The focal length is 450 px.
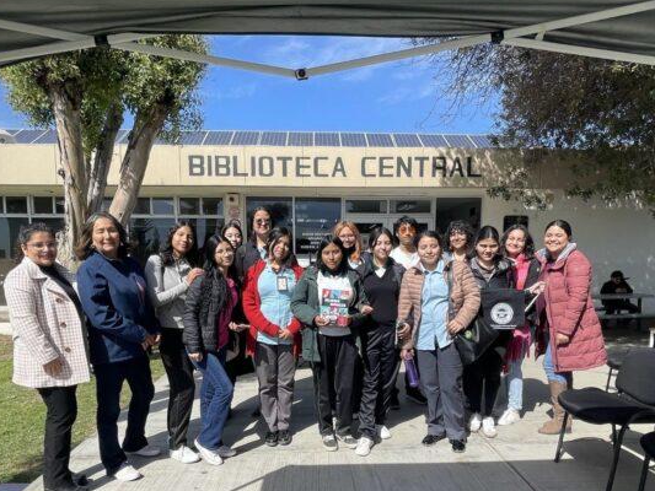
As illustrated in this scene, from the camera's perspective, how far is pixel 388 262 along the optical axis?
395 cm

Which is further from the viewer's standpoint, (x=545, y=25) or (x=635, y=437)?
(x=635, y=437)

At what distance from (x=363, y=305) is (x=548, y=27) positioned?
2249 mm

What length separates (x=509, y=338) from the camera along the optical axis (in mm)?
3903

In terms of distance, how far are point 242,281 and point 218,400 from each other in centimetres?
98

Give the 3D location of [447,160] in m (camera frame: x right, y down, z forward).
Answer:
(2.51, -1.77, 9.25)

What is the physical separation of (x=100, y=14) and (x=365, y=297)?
255cm

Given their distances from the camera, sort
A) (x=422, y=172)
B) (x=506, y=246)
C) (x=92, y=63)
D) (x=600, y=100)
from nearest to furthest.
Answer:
(x=506, y=246)
(x=92, y=63)
(x=600, y=100)
(x=422, y=172)

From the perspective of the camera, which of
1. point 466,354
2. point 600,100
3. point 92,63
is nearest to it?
point 466,354

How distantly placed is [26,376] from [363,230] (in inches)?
326

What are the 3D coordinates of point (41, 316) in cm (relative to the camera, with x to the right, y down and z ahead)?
(-179, 44, 284)

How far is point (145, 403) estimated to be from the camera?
342 cm

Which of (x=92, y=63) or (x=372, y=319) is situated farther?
(x=92, y=63)

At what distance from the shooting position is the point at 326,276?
3581 millimetres

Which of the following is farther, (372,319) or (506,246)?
(506,246)

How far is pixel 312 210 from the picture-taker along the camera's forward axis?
10644 mm

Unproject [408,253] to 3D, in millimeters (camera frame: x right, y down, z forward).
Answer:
(810, 81, 4441)

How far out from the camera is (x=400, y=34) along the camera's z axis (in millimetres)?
2352

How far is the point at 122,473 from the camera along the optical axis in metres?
3.16

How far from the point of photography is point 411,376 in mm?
4481

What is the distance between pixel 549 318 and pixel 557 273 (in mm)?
393

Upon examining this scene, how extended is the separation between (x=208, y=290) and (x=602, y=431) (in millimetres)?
3598

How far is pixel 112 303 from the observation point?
3.06 m
